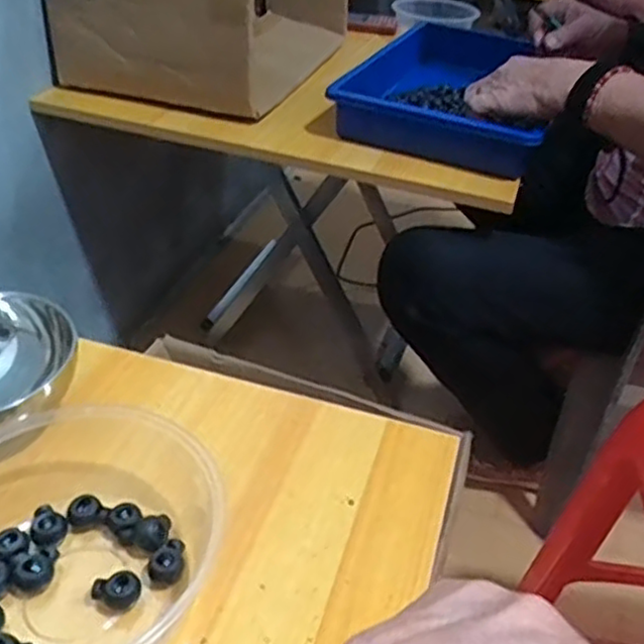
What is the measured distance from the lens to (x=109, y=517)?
0.384 m

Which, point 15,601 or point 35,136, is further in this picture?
point 35,136

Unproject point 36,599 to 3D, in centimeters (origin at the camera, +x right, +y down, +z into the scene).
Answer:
(-13.9, 13.5, 36.0)

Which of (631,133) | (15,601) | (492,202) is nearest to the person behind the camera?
(15,601)

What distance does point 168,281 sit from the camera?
1.465 m

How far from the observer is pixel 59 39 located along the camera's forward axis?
0.835m

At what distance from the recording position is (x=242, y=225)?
5.164ft

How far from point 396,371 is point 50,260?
0.580 meters

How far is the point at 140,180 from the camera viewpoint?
1.335m

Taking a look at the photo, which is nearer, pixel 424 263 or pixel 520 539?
pixel 424 263

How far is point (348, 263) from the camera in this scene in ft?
4.495

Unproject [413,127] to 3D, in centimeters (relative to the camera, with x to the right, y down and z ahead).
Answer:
(10.1, -21.6, 75.7)

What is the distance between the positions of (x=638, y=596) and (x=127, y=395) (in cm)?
72.4

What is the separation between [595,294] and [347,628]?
554mm

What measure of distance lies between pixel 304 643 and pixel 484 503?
0.700 m

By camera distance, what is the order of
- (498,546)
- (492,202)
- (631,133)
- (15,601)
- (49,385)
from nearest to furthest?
(15,601) < (49,385) < (631,133) < (492,202) < (498,546)

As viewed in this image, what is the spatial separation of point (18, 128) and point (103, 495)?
59.3 cm

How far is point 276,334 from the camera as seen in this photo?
126.4 cm

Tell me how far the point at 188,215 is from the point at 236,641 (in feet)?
3.972

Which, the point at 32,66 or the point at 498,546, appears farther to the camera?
the point at 498,546

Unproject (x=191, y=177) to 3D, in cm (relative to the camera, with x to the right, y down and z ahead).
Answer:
(-27.1, -30.2, 144.6)

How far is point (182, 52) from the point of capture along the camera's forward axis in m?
0.794

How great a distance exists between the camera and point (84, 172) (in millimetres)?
1227
